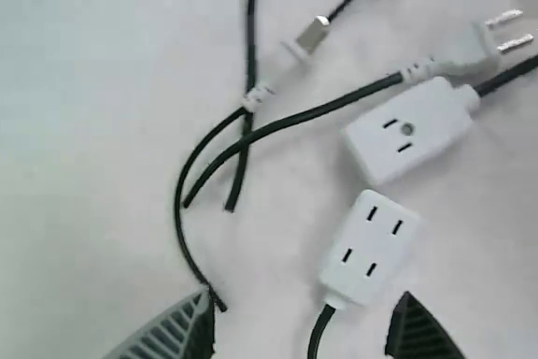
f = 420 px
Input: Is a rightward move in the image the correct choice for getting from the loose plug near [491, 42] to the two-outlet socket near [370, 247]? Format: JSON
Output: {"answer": "no"}
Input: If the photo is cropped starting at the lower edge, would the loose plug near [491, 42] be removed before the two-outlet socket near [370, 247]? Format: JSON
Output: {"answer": "no"}
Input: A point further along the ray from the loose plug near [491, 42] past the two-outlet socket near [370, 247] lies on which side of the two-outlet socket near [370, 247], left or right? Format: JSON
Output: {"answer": "left"}
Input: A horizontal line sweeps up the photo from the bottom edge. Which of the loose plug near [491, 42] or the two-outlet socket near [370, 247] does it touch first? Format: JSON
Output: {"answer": "the two-outlet socket"}
